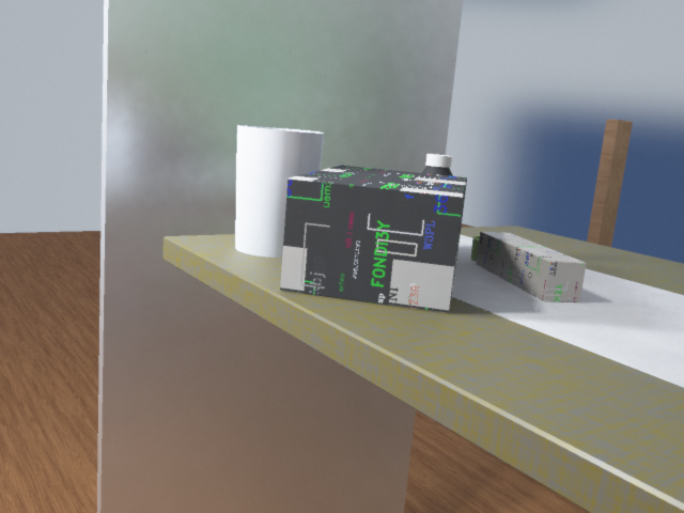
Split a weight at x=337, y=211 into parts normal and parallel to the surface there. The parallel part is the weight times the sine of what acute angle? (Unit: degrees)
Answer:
Approx. 90°
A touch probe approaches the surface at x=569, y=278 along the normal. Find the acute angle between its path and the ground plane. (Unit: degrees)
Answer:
Approx. 0°
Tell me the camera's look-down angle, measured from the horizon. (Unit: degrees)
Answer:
Approx. 12°
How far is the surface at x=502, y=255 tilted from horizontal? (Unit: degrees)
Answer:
Approx. 90°
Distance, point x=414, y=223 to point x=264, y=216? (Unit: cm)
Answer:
Approx. 21.7 centimeters
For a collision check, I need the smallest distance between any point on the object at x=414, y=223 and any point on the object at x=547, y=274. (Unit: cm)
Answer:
Approx. 2.2 centimeters
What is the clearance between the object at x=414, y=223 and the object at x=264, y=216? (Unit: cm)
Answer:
Approx. 1.3 centimeters
